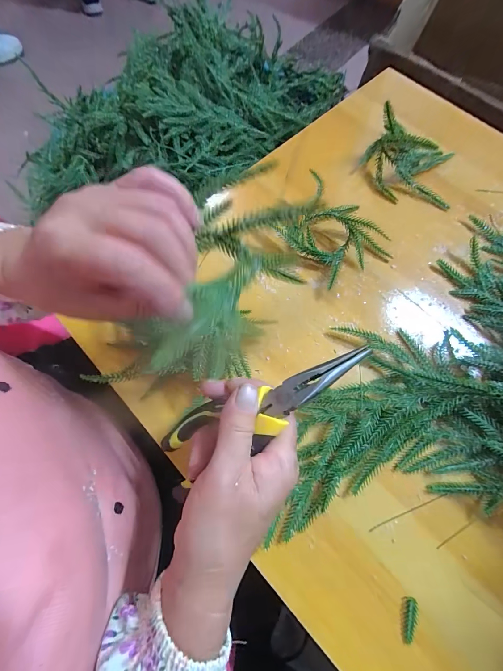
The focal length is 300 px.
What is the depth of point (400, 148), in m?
0.34
